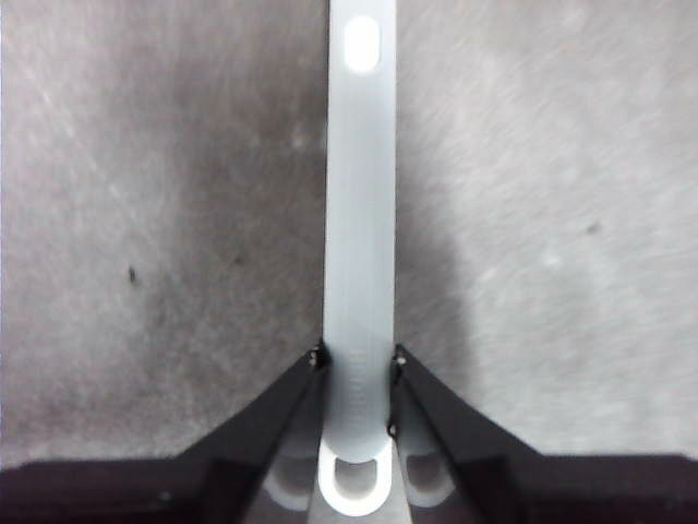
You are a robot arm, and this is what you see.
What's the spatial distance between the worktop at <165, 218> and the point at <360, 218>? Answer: 5.8 centimeters
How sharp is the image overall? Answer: Rather soft and slightly blurry
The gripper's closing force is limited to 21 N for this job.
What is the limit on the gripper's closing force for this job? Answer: The closing force is limited to 21 N.
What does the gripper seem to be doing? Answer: Grasping a long, pale, handle-like object
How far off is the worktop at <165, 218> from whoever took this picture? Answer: 14.1 centimeters
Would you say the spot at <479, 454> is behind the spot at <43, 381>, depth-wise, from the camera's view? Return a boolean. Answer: False
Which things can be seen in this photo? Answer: Gripper fingers, a long pale handle-like strip, a grey surface
